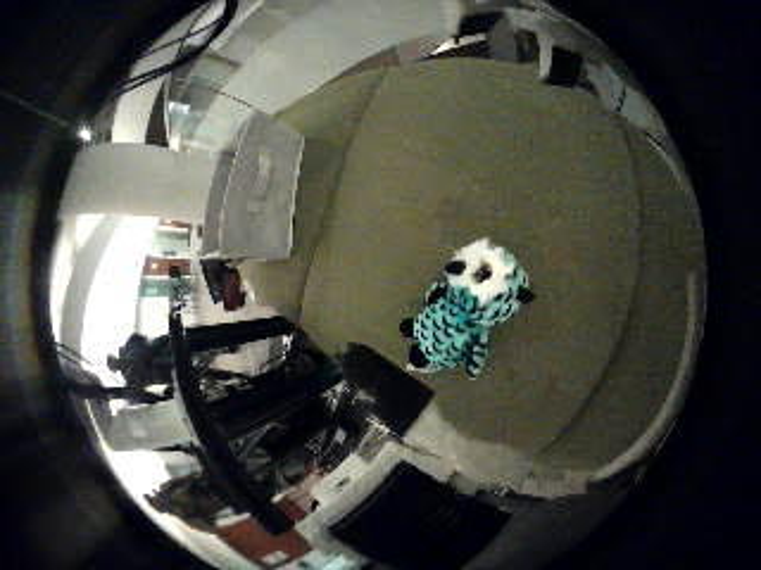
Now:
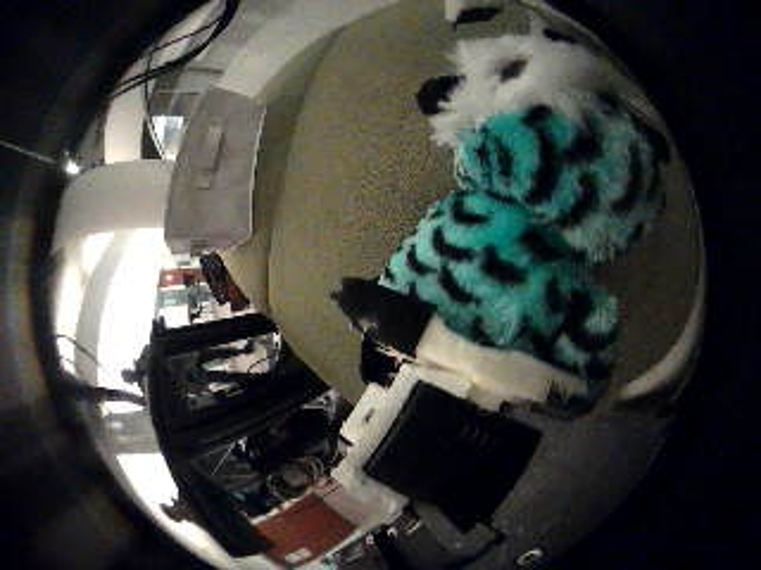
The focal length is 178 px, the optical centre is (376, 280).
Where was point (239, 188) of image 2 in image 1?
[282, 216]
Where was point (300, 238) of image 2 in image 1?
[346, 274]
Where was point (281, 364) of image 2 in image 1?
[288, 364]
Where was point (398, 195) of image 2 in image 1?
[419, 267]
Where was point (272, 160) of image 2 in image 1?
[315, 201]
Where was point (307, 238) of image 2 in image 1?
[353, 275]
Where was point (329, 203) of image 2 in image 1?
[373, 258]
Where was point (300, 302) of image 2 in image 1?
[339, 316]
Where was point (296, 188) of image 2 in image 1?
[343, 237]
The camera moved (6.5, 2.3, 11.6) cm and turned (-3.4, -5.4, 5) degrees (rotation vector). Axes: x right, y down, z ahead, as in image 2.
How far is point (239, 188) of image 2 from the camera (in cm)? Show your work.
In image 1: (282, 216)
Lens distortion: too large to triangulate
Estimated depth ≈ 25.3 cm
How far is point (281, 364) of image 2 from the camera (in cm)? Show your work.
In image 1: (288, 364)
Lens distortion: too large to triangulate
Estimated depth ≈ 50.8 cm
